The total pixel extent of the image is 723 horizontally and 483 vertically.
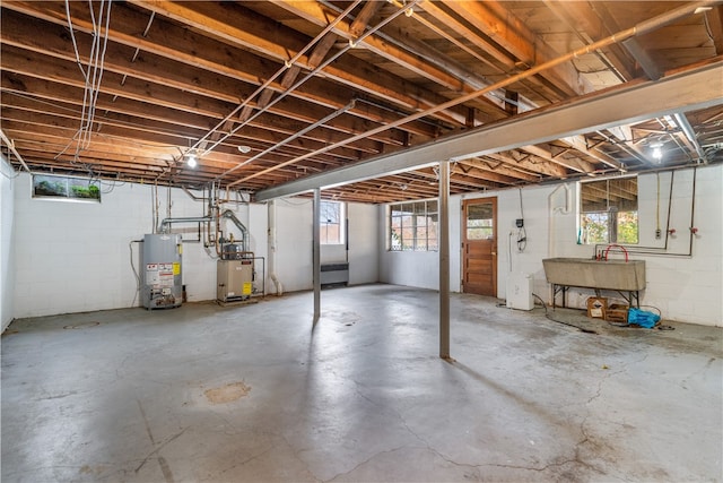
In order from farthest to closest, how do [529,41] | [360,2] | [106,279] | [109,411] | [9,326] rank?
[106,279]
[9,326]
[109,411]
[529,41]
[360,2]

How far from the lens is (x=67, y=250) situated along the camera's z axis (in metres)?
5.64

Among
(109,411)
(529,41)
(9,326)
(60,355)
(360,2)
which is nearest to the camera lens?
(360,2)

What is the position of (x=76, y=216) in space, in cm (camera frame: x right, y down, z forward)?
(-484, -42, 572)

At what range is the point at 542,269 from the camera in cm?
652

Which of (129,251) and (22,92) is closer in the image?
(22,92)

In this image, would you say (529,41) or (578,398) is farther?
(578,398)

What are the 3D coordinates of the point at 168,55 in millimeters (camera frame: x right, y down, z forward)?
(-1226, -1179, 2145)

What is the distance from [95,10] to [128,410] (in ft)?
8.61

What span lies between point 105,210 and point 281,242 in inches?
133

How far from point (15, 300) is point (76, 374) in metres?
3.42

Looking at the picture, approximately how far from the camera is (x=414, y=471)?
1841mm

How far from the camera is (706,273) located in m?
4.81

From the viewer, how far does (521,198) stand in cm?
686

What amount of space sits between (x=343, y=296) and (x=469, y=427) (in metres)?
5.28

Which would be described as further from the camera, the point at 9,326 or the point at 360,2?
the point at 9,326

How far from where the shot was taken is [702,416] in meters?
2.39

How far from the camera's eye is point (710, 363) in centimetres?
337

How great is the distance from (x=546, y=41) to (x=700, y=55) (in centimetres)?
114

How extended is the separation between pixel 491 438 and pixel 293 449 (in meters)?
1.25

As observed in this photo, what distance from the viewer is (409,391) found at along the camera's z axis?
2.80m

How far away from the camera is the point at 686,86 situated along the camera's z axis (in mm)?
2037

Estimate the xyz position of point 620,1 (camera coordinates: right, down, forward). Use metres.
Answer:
(1.41, -1.30, 1.83)
